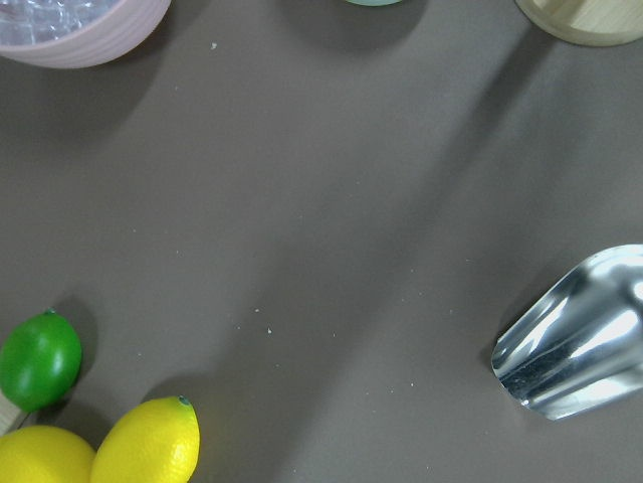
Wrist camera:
Work out which of pixel (187, 447) and pixel (252, 106) is closer to the camera.

Pixel (187, 447).

How far is it from pixel (295, 238) over to pixel (187, 447)?

17.4 centimetres.

Camera distance of pixel (275, 210)?

38.3 centimetres.

need distance pixel (388, 428) to pixel (252, 106)

28.3 centimetres.

How far is pixel (295, 238) from me, looking through this camera?

37.9 centimetres.

what depth is pixel (388, 428) at

35.9 centimetres.

I'd like the distance from the camera to pixel (565, 434).

34.9 centimetres.

distance from pixel (275, 210) to pixel (68, 435)?

23.6 centimetres.

